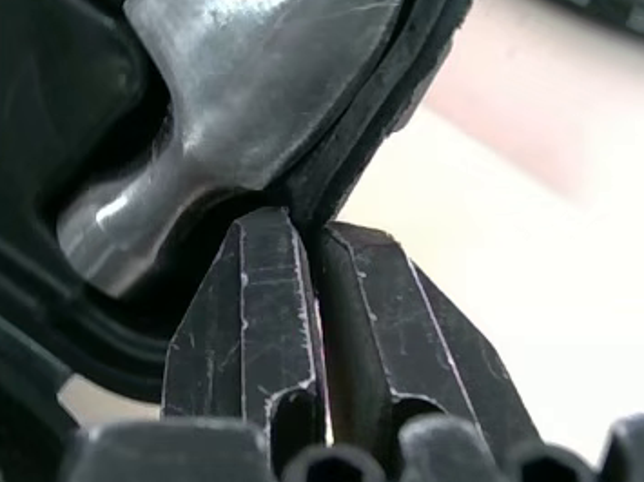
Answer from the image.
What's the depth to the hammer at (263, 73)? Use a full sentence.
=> From the look of it, the hammer at (263, 73) is 3.5 in from the camera.
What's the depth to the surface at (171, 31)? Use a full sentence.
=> From the look of it, the surface at (171, 31) is 3.7 in from the camera.
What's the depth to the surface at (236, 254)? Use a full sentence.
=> From the look of it, the surface at (236, 254) is 3.3 in from the camera.
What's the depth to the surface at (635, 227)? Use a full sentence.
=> From the look of it, the surface at (635, 227) is 8.7 in from the camera.
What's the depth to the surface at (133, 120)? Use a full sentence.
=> From the look of it, the surface at (133, 120) is 4.0 in from the camera.
